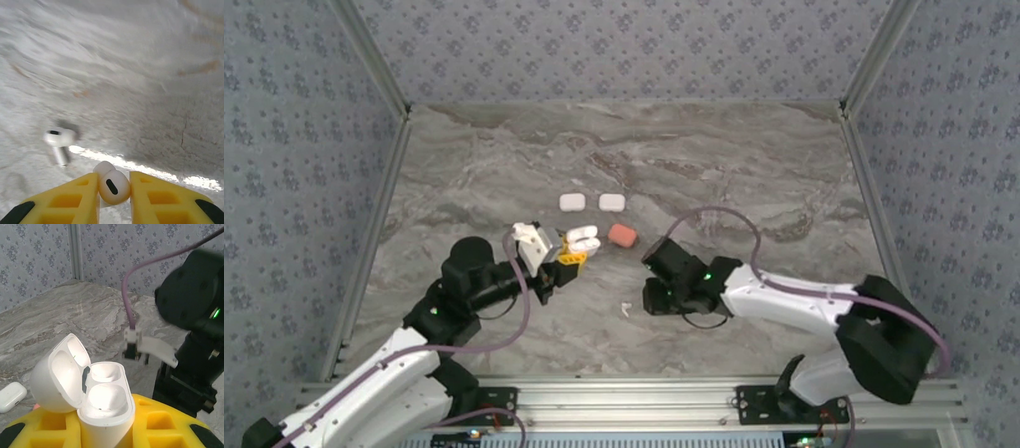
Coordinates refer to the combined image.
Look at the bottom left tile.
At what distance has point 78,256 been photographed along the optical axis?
0.860 m

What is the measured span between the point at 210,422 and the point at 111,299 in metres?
0.512

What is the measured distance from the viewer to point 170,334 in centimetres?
53.1

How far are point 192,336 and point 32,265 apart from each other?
67.6 centimetres

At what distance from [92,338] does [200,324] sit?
14.78 inches

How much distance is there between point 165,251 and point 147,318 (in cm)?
28.2

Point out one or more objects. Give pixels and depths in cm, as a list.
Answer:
- open white pebble-shaped charging case [104,403]: 7.3 cm

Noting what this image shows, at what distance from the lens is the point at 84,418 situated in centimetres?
6.1

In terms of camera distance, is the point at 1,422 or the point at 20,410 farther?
the point at 20,410

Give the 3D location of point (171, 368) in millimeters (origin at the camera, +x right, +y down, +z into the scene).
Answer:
(71, 39, 223)

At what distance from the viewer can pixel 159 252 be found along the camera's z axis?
2.288 feet

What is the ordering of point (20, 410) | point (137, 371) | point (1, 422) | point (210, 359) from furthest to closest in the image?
point (137, 371), point (20, 410), point (1, 422), point (210, 359)

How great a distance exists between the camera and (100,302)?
0.683 m

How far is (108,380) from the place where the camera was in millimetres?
89

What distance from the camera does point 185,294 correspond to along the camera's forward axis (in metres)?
0.160

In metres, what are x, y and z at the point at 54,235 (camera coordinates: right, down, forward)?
(-0.237, -0.412, 0.739)

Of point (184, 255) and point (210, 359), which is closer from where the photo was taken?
point (210, 359)

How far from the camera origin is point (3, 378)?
384 millimetres
